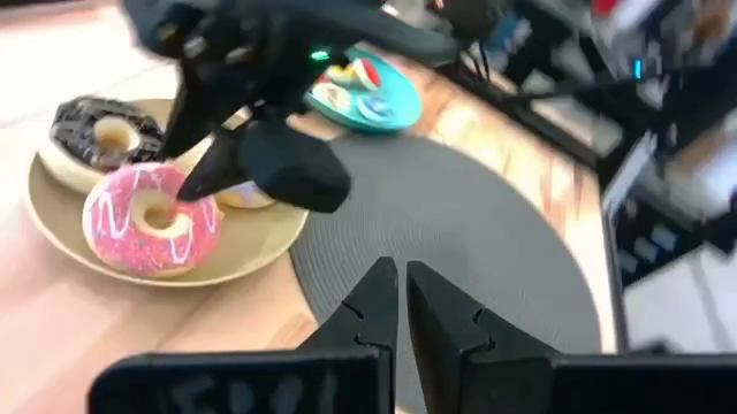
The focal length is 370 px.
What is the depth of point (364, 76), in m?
0.52
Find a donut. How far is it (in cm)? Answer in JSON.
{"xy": [152, 235], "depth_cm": 24.1}
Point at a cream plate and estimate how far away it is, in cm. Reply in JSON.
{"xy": [261, 230], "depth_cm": 30.1}
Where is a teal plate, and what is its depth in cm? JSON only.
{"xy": [397, 92], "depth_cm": 53.7}
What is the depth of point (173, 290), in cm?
25.5
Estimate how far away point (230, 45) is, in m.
0.18
